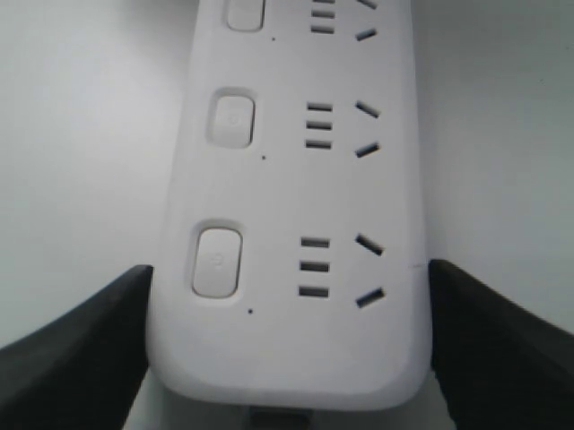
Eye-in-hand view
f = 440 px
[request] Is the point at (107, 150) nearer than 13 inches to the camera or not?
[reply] Yes.
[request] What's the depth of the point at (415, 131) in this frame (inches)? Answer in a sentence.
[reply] The depth is 4.9 inches.
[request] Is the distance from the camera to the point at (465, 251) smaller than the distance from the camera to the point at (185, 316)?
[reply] No.
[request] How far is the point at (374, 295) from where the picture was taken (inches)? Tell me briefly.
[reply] Somewhere near 4.2 inches.
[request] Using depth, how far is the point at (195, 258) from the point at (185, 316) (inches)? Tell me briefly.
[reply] Roughly 0.5 inches.
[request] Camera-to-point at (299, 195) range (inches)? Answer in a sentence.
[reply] Its depth is about 4.4 inches.
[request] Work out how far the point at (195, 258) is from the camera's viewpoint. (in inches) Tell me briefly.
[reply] 4.2 inches from the camera.
